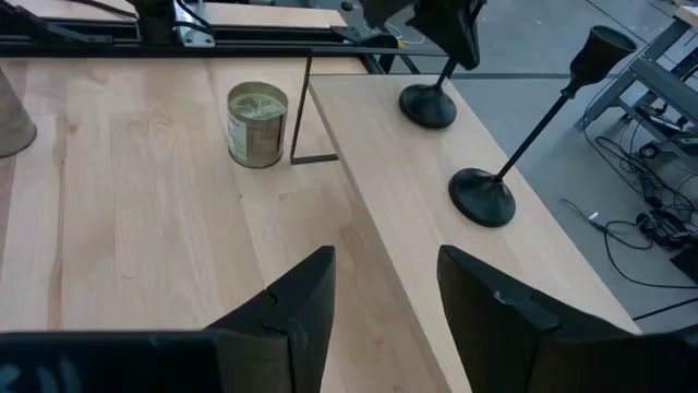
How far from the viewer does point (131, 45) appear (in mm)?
556

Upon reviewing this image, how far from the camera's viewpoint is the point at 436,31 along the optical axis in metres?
0.34

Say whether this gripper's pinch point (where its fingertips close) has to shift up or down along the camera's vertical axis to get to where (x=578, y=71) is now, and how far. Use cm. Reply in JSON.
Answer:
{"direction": "up", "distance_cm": 10.7}

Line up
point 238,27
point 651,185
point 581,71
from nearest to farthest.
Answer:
point 581,71, point 238,27, point 651,185

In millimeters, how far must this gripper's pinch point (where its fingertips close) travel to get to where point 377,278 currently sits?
341

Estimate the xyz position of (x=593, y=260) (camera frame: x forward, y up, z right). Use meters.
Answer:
(1.739, -0.301, 1.204)

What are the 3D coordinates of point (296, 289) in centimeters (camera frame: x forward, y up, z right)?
(7.5, -1.9, -1.1)

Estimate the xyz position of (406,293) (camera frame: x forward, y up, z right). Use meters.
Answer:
(0.273, -0.072, 0.043)

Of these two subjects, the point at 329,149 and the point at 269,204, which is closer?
the point at 269,204

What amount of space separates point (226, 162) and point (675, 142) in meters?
2.95

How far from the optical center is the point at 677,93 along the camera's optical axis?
6.892 feet

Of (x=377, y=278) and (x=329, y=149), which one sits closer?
(x=377, y=278)

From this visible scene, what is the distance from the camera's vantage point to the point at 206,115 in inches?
20.97

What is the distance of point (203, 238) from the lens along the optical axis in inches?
16.30

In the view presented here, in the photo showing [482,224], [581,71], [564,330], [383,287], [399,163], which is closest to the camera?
[564,330]

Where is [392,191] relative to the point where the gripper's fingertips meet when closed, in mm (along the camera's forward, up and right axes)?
(223, 26, 29)

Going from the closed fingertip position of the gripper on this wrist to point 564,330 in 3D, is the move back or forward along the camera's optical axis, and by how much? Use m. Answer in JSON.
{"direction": "back", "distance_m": 0.051}

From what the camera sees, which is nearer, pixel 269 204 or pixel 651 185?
pixel 269 204

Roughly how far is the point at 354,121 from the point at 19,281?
1.196 ft

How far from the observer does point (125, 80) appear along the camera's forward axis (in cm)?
53.4

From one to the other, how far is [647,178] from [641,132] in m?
0.55

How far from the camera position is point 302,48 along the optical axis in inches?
26.74

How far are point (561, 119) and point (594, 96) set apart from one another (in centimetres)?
48.5

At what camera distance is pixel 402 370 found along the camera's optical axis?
0.38 metres

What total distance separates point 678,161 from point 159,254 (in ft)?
10.57

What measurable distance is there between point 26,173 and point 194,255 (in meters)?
0.22

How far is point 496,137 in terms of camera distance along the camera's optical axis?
2.19 m
